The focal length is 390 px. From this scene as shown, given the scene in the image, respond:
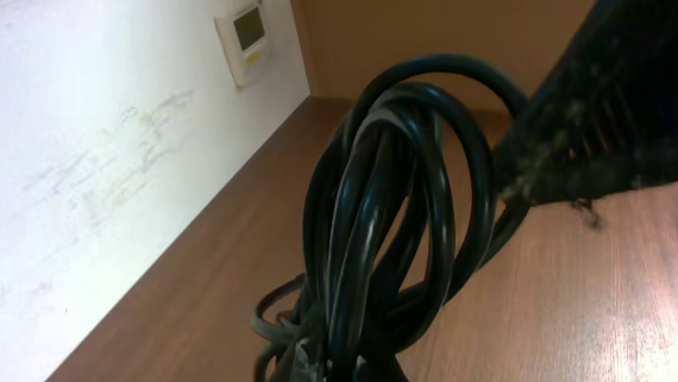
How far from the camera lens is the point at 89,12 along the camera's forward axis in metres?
0.45

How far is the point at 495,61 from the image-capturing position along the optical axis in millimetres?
723

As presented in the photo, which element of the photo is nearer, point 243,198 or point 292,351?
point 292,351

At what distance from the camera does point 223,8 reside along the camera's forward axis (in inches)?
24.86

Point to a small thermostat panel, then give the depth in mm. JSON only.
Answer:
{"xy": [246, 36], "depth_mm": 683}

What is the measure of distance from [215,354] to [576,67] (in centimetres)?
48.0

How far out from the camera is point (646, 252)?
47.8cm

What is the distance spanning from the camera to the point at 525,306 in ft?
1.47

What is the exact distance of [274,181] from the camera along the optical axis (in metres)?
0.70

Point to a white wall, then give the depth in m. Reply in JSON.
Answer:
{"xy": [99, 152], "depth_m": 0.483}

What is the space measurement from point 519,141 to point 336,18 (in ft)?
2.61

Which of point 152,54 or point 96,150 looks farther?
point 152,54

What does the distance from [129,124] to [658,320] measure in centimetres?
67.7

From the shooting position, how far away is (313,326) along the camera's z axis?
8.0cm

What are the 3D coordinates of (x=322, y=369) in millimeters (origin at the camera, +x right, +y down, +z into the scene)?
(-3, 30, 64)

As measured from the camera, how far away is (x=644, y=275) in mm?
454

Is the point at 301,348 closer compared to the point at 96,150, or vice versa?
the point at 301,348

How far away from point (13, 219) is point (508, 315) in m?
0.55

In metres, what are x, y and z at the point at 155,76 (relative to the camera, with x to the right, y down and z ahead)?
(-0.255, -0.159, 0.539)
